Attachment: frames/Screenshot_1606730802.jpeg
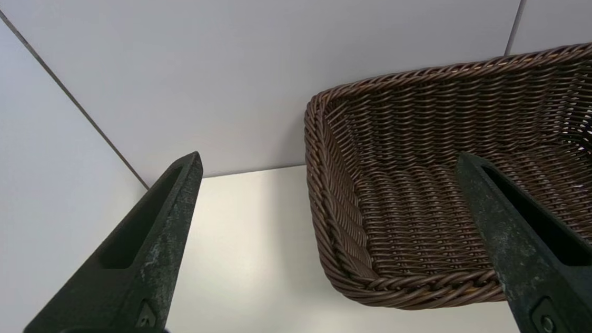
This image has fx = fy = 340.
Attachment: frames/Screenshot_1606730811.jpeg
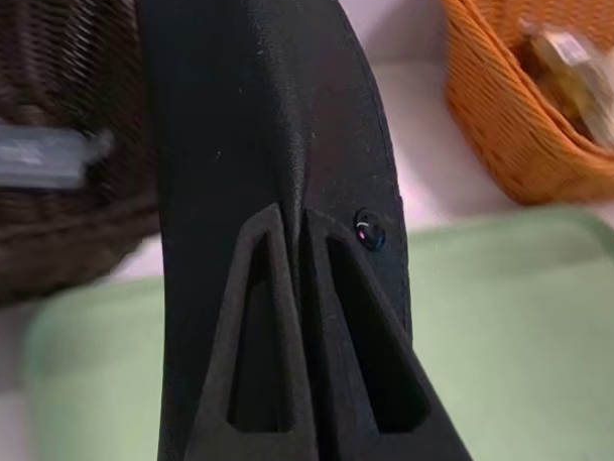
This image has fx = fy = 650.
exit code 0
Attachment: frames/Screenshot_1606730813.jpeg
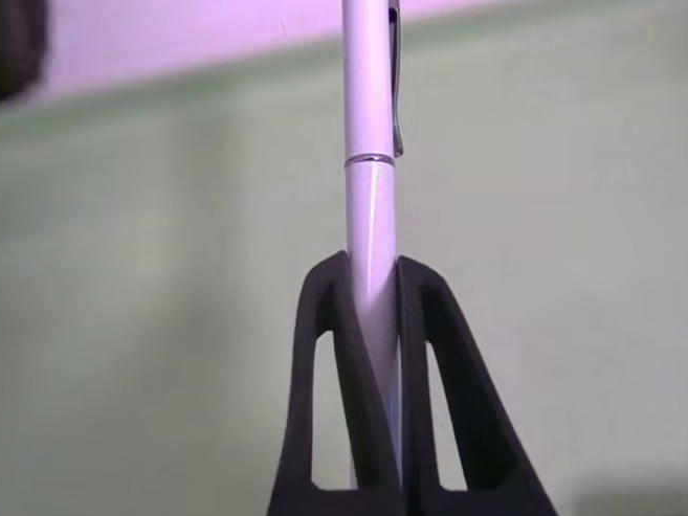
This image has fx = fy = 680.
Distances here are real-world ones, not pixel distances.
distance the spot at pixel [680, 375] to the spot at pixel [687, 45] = 12.5 cm
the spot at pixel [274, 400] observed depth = 20.1 cm
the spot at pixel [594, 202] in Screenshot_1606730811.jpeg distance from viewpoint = 47.8 cm
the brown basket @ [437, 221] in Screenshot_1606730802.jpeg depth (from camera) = 30.5 cm
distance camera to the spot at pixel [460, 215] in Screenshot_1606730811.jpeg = 45.0 cm
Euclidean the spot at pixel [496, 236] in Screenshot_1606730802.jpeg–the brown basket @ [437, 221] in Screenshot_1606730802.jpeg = 22.8 cm
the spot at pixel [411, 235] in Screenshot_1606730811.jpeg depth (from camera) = 41.8 cm
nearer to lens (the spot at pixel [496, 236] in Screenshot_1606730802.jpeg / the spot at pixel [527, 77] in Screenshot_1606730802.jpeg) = the spot at pixel [496, 236] in Screenshot_1606730802.jpeg
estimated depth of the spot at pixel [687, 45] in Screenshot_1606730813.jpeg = 25.7 cm
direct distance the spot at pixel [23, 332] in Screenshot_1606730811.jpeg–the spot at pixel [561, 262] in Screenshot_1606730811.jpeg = 33.3 cm
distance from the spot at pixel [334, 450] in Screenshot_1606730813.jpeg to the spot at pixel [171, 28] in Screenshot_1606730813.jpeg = 16.3 cm
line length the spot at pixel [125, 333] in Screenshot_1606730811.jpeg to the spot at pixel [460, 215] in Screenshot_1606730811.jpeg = 23.8 cm
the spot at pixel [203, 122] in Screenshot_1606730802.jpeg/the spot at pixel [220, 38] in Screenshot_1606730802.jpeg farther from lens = the spot at pixel [203, 122] in Screenshot_1606730802.jpeg
